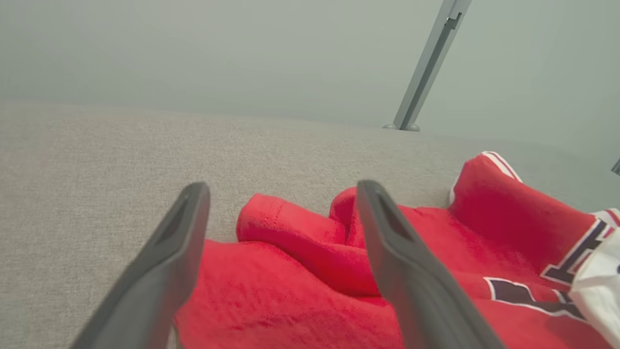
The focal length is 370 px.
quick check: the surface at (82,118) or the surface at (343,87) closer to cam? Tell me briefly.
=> The closer one is the surface at (82,118).
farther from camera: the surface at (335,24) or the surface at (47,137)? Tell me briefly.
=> That would be the surface at (335,24).
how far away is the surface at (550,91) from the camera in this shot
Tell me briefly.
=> Close to 38.9 inches.
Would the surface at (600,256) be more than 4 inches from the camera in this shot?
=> yep
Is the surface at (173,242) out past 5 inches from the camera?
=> nope
